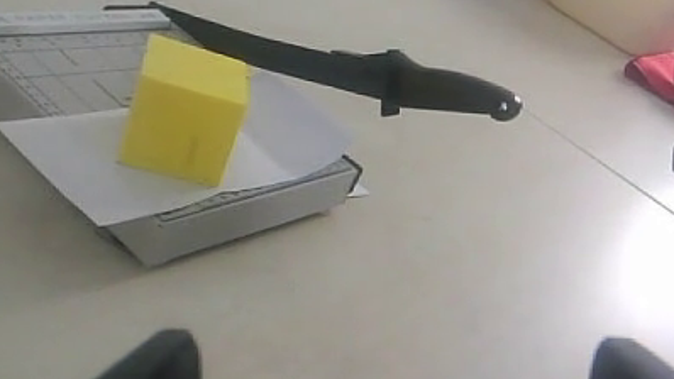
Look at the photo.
The real width of the bright yellow matte cube is roughly 2.3 in.
The distance between the lens and the paper located at (x=287, y=139) is 22.7 in.
